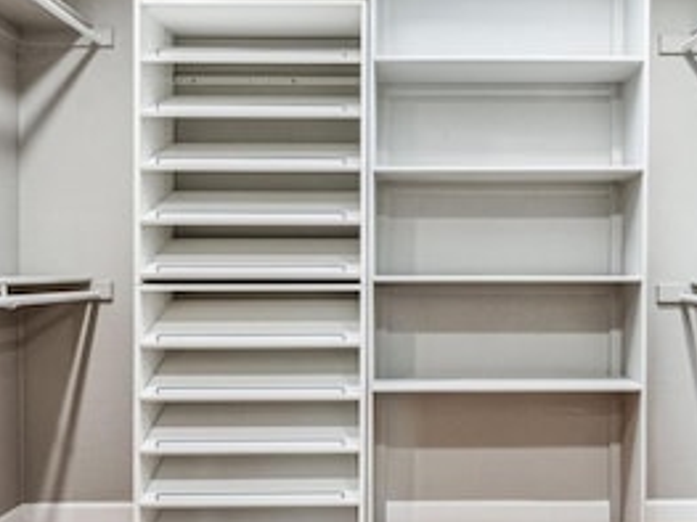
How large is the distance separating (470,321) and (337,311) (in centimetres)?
51

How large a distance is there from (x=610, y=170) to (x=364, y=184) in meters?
0.82

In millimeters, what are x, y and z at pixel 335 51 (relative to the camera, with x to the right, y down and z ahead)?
(-29, -709, 2645)

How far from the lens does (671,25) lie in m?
2.77

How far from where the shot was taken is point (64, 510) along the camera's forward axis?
2962 mm

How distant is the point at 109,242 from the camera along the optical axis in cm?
298

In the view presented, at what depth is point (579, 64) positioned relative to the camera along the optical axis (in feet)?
8.21

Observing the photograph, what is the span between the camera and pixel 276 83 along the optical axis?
284 centimetres

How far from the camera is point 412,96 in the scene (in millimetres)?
2829

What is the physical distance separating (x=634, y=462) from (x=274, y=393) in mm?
1258

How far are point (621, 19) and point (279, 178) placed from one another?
1.37 m

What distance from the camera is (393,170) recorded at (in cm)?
257

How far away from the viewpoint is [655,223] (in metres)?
2.77

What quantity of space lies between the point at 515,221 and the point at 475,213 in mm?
152

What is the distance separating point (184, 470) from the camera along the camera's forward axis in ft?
8.86

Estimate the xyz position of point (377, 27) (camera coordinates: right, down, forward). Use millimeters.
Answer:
(121, -840, 2794)

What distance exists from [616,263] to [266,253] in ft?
4.16

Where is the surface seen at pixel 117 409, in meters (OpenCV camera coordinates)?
(-0.84, 0.56, 2.96)
